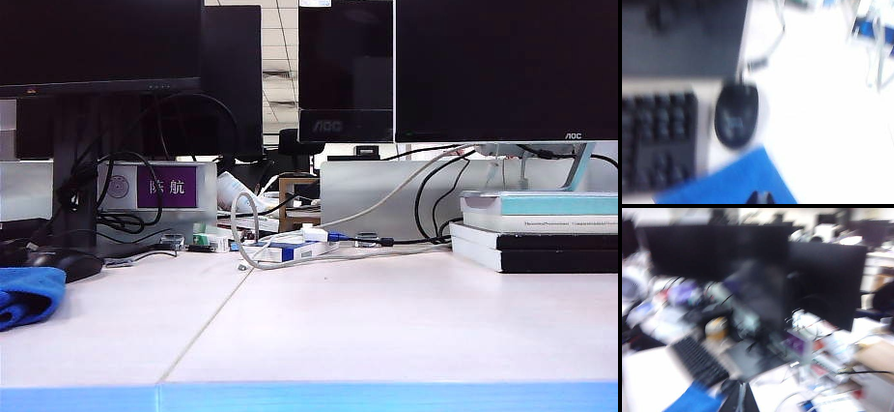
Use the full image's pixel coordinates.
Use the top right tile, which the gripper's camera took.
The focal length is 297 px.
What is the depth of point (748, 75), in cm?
48.2
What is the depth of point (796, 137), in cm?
42.9
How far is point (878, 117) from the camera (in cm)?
45.8
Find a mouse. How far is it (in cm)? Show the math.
Location: (737, 113)
Edge pixels: (733, 149), (739, 82)
Size in pixels = sqrt((739 - 733)**2 + (149 - 82)**2) = 67 px
Real size ~ 9.8 cm
Depth = focal length * real size / size in pixels = 297 * 9.8 / 67 = 43.4 cm
